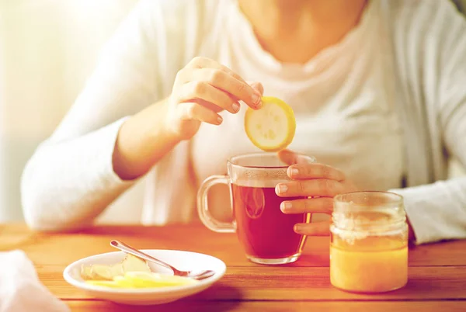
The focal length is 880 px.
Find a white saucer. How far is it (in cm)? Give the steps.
Location: (153, 292)
Edges: (67, 282), (224, 272)
Apparent span = sqrt((224 - 67)^2 + (282 - 272)^2) = 157 px
Real span ≈ 14.5 cm
Depth = focal length * real span / apparent span = 880 * 14.5 / 157 = 81.3 cm
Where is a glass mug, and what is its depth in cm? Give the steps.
Location: (256, 209)
Edges: (231, 157), (284, 263)
Apparent span = sqrt((284 - 231)^2 + (263 - 157)^2) = 119 px
Real span ≈ 12.4 cm
Depth = focal length * real span / apparent span = 880 * 12.4 / 119 = 91.7 cm
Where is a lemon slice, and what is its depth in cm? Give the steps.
Location: (270, 125)
Edges: (267, 150), (273, 97)
Apparent span = sqrt((273 - 267)^2 + (150 - 97)^2) = 53 px
Real span ≈ 5.9 cm
Depth = focal length * real span / apparent span = 880 * 5.9 / 53 = 98.0 cm
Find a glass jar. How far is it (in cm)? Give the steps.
Location: (369, 242)
Edges: (368, 292), (369, 192)
Apparent span = sqrt((369 - 368)^2 + (292 - 192)^2) = 100 px
Real span ≈ 9.6 cm
Depth = focal length * real span / apparent span = 880 * 9.6 / 100 = 84.5 cm
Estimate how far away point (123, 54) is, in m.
1.28
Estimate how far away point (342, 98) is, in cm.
128.1
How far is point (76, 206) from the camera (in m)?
1.13
